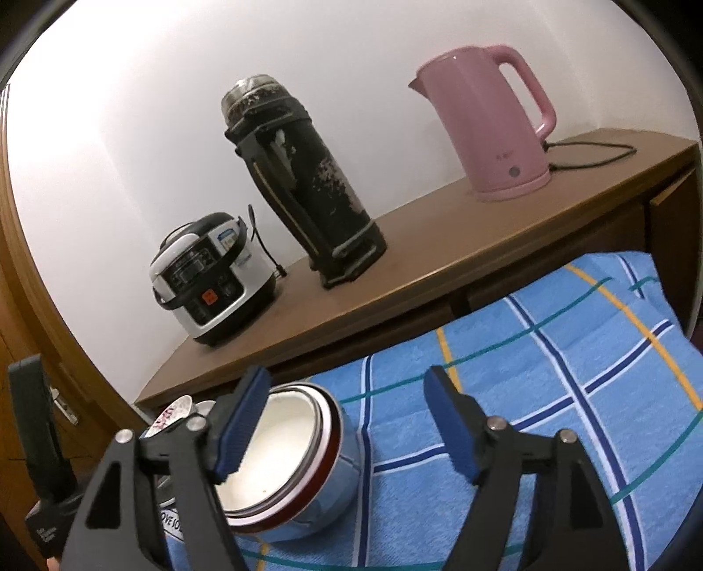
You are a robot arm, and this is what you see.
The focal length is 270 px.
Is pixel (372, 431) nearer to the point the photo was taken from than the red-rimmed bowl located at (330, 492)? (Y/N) N
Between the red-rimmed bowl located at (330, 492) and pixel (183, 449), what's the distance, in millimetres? 88
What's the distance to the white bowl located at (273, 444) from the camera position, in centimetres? 19.0
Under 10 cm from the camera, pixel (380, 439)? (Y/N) N
